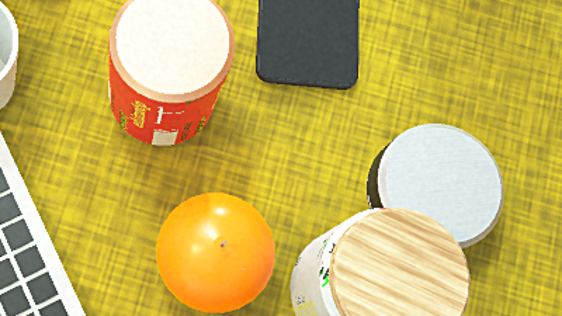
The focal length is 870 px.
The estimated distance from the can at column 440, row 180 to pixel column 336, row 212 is 7.2 centimeters.
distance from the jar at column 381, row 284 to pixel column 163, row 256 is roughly 13.1 centimeters
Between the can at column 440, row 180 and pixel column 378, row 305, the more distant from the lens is the can at column 440, row 180.
